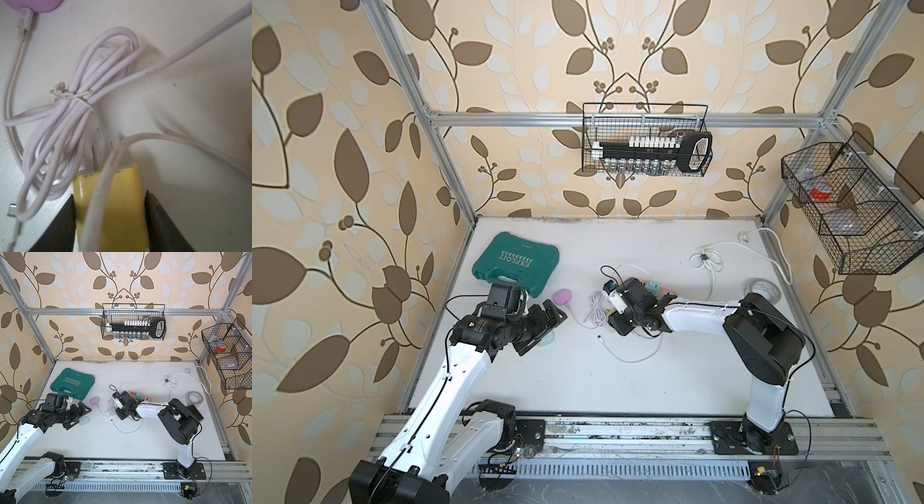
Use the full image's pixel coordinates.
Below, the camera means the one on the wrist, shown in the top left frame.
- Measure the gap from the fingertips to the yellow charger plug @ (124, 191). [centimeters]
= 2.1
